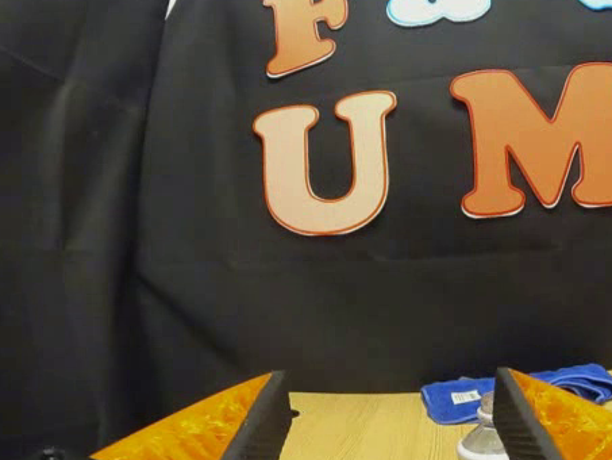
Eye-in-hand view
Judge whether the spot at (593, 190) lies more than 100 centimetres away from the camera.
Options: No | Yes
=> No
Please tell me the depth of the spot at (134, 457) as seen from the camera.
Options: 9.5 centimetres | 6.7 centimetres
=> 9.5 centimetres
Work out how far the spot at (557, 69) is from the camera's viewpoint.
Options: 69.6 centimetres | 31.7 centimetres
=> 69.6 centimetres
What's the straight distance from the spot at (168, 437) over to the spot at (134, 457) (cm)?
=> 1.5 centimetres
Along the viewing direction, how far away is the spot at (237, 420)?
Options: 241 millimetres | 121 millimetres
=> 121 millimetres
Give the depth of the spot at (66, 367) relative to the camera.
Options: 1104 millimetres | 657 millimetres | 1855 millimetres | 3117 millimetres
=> 657 millimetres
